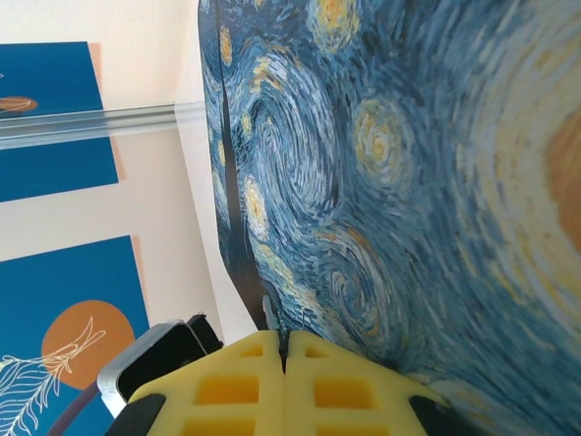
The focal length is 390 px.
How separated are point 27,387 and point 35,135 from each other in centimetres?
45.9

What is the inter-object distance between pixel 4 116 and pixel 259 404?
2.681ft

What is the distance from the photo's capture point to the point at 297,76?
3.44 inches

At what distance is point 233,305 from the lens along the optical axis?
585 millimetres

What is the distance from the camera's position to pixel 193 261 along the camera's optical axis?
801mm

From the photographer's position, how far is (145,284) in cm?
76.3

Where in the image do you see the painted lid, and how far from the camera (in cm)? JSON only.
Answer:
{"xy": [411, 172], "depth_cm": 6.0}

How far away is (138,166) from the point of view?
31.00 inches

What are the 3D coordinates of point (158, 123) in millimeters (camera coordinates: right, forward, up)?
(-277, 799, 198)

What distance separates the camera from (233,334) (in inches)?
24.77

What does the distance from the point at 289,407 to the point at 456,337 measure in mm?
28

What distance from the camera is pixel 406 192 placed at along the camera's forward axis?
6.2cm

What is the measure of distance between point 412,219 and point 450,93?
20 millimetres

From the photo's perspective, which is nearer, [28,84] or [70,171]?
[28,84]

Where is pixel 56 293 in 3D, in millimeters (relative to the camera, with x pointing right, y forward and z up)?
(-436, 705, -141)

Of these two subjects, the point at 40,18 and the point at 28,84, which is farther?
the point at 28,84

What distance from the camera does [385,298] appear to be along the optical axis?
7.4 centimetres
